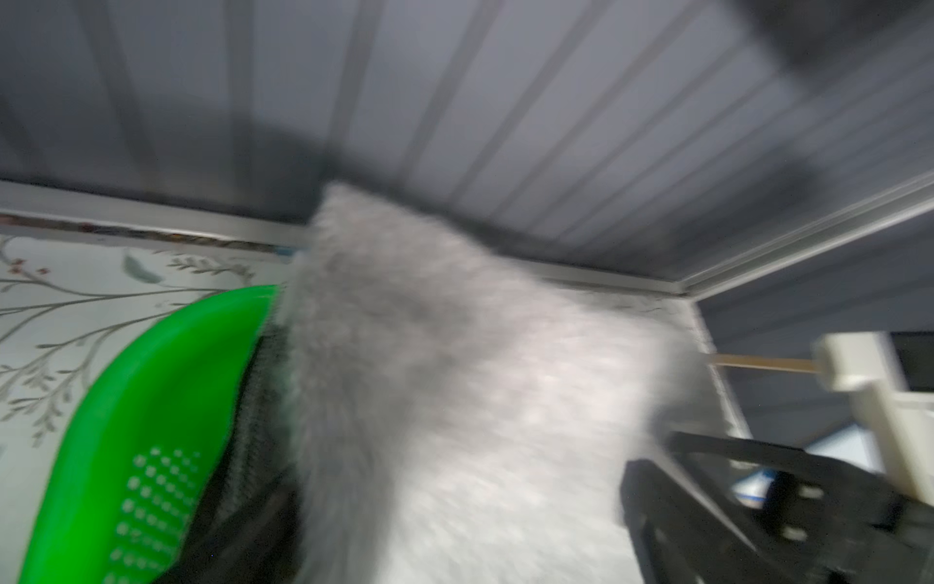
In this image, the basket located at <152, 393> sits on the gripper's left.
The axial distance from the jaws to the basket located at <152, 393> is 3.8 cm.
